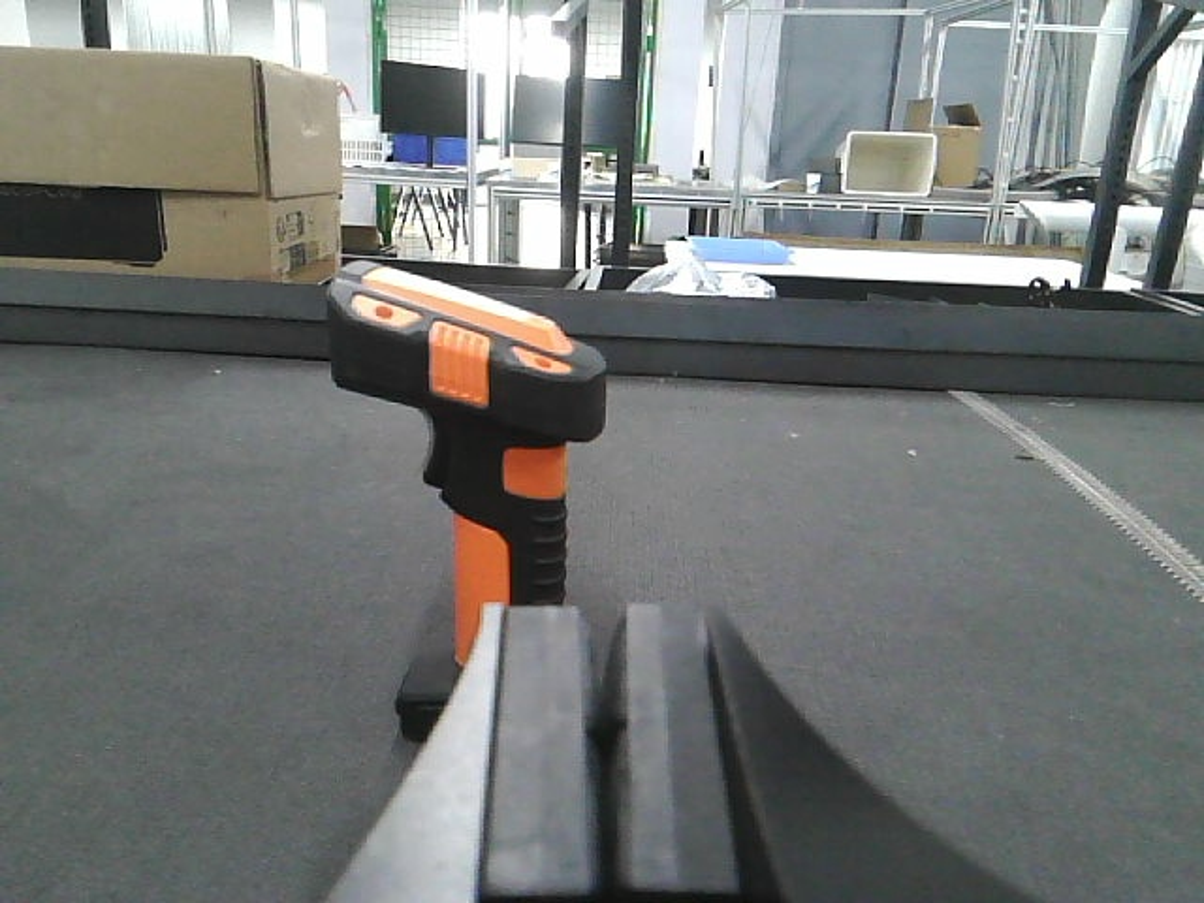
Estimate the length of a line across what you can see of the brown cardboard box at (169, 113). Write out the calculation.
Real span: about 13.2 cm
Edge pixels: (166, 189), (173, 54)
Apparent span = sqrt((173 - 166)^2 + (189 - 54)^2) = 135 px
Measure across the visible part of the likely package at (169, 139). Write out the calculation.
Real span: about 22.0 cm
Edge pixels: (164, 274), (173, 56)
Apparent span = sqrt((173 - 164)^2 + (274 - 56)^2) = 218 px
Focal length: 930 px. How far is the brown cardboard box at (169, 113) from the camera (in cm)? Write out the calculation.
Distance from the camera = focal length * real span / apparent span = 930 * 13.2 / 135 = 90.9 cm
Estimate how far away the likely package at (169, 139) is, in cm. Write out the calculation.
Distance from the camera = focal length * real span / apparent span = 930 * 22.0 / 218 = 93.9 cm
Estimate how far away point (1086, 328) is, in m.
0.913
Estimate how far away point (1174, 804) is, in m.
0.361
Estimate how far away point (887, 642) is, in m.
0.471
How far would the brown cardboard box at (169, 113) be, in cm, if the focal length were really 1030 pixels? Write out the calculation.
Distance from the camera = focal length * real span / apparent span = 1030 * 13.2 / 135 = 100.7 cm
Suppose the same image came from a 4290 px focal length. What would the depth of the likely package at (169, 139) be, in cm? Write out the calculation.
Distance from the camera = focal length * real span / apparent span = 4290 * 22.0 / 218 = 432.9 cm
